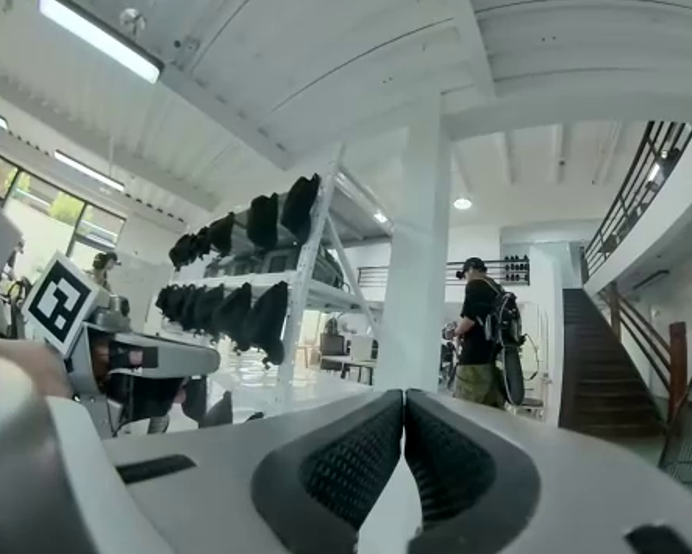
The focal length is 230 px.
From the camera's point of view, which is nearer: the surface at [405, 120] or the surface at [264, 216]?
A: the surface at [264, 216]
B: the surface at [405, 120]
A
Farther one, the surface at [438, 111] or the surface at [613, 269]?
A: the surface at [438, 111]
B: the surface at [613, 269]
B
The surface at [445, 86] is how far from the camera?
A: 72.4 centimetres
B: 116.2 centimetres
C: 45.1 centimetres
B
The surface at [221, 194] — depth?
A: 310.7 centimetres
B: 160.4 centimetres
A
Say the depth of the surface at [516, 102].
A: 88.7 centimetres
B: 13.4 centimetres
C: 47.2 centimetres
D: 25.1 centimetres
A
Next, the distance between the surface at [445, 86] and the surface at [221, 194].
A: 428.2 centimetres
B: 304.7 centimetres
B
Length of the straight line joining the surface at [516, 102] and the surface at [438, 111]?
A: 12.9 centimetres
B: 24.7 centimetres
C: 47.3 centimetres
C
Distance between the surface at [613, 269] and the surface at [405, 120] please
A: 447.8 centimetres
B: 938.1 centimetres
A
